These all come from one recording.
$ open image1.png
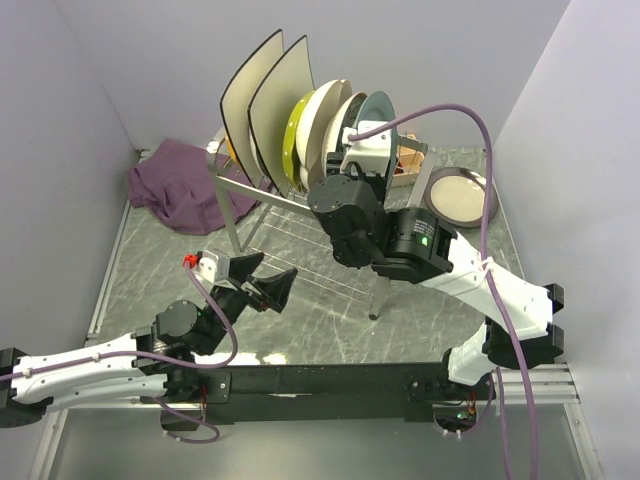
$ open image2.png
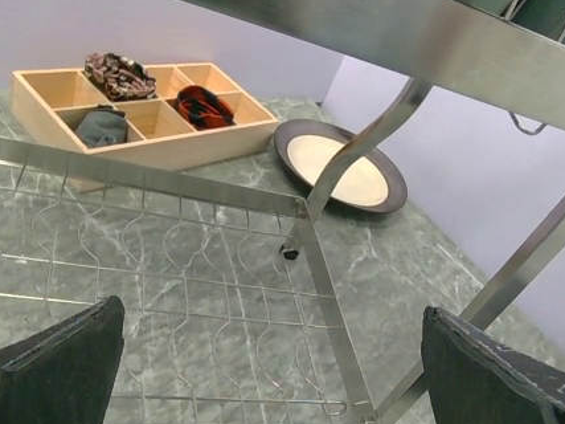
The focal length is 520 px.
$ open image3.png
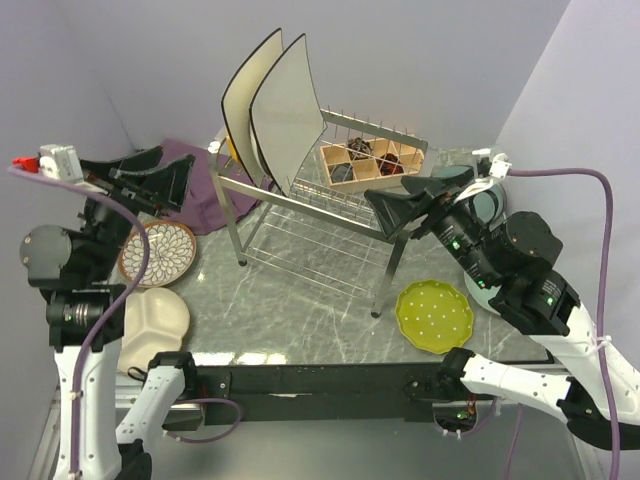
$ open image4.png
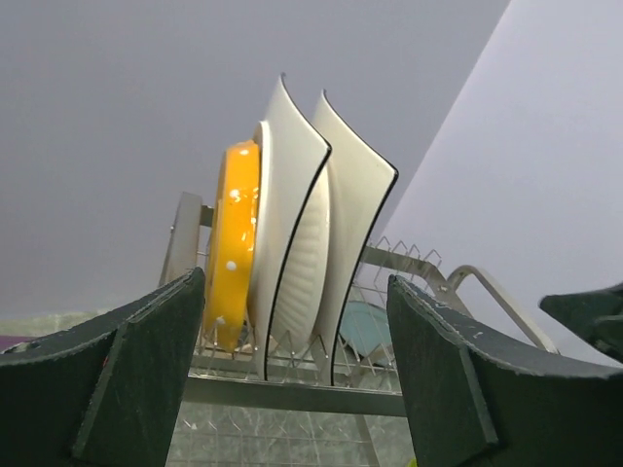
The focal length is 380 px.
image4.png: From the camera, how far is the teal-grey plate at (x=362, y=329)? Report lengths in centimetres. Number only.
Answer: 97.4
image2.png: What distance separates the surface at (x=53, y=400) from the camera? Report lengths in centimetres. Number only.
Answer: 10.5
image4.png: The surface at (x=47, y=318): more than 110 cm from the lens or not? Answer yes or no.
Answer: no
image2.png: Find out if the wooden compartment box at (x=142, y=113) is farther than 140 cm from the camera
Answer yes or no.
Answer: no
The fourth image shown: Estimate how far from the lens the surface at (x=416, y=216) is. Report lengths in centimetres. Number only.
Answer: 104.0
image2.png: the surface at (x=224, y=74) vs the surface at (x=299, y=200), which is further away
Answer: surface at (x=224, y=74)
